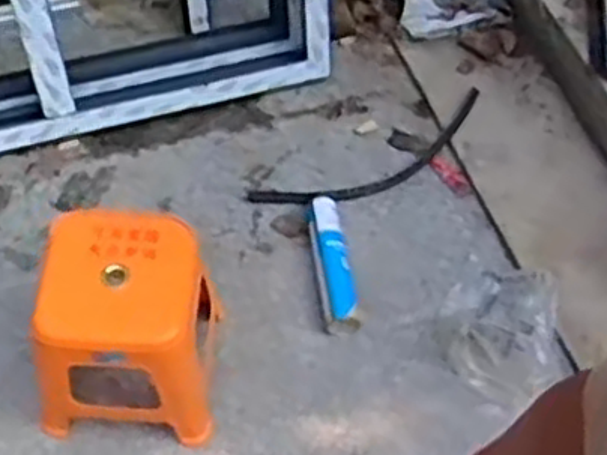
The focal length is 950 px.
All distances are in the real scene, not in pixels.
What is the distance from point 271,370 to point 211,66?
749mm

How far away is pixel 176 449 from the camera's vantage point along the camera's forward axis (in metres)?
1.659

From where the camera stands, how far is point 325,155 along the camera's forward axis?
2.044 m

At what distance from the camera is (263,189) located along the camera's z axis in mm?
1996

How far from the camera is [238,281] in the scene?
1.863m

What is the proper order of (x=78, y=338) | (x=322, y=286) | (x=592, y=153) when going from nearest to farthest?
1. (x=78, y=338)
2. (x=322, y=286)
3. (x=592, y=153)

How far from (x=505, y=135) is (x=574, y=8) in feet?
1.438

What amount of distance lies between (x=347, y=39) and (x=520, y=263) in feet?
2.259

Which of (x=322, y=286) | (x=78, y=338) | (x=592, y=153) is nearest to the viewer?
(x=78, y=338)

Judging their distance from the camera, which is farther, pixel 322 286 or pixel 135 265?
pixel 322 286

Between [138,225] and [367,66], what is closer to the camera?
[138,225]

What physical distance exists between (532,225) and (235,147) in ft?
2.124

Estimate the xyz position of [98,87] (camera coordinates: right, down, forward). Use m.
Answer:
(-0.452, -0.308, 2.080)

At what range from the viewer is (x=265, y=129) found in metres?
2.097

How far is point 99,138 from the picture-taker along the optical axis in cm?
203.9

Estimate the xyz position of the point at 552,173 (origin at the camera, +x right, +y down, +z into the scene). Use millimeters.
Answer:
(520, -113, 2006)

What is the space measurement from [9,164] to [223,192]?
18.04 inches

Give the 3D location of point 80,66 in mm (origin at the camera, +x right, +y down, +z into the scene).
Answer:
(-489, -352, 2066)

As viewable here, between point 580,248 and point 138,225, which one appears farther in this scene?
point 580,248

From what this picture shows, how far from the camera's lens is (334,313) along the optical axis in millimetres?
1810

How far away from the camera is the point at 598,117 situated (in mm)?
2049

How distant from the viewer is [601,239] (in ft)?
6.370

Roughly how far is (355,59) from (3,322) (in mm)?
997
